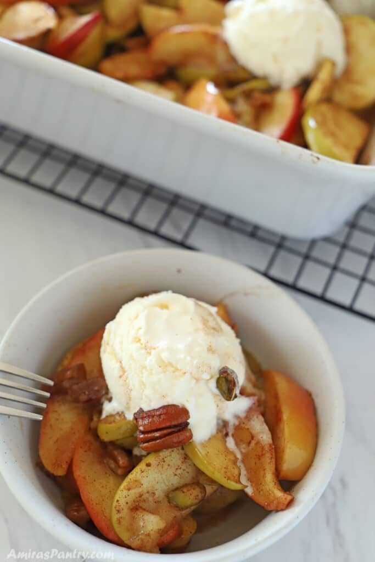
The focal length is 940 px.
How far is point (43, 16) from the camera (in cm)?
51.2
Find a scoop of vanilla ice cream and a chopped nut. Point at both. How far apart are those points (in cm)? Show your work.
Scoop of vanilla ice cream: at (171, 360), depth ≈ 39.7 cm
Chopped nut: at (88, 390), depth ≈ 41.0 cm
Gap across the image ≈ 3.9 cm
Depth gap = 41.0 - 39.7 = 1.3 cm
Total distance = √(gap across the image² + depth gap²) = √(3.9² + 1.3²) = 4.1 cm
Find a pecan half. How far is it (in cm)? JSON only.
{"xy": [163, 427], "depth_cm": 38.4}
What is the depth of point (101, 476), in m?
0.39
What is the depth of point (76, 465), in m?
0.39
